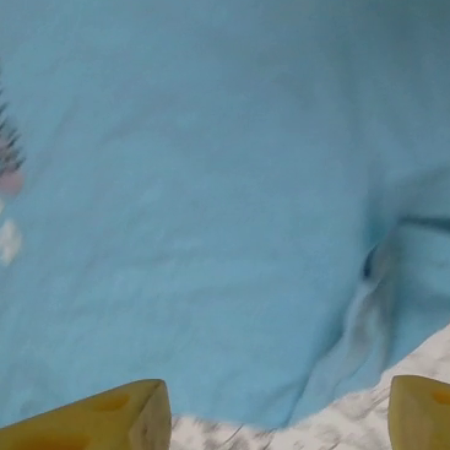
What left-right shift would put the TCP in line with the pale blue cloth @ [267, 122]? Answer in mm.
3 millimeters left.

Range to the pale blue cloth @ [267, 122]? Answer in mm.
~237 millimeters.

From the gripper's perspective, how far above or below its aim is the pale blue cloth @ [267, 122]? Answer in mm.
14 millimeters up.

